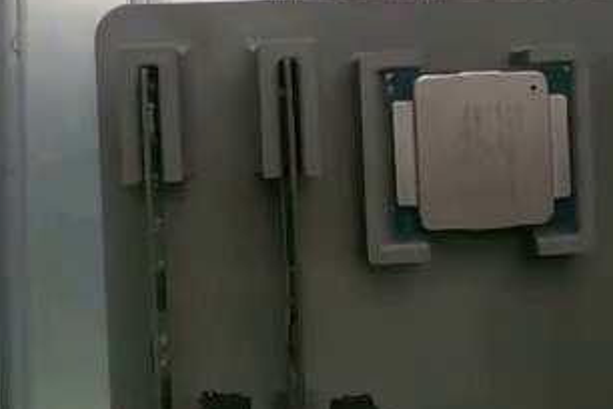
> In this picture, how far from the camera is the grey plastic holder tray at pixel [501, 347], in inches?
9.0 in
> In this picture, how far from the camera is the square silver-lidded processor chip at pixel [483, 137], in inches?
8.5 in
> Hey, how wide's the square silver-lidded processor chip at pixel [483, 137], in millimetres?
37 mm
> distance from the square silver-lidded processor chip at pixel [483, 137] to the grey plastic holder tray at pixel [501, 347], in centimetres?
6.3 cm
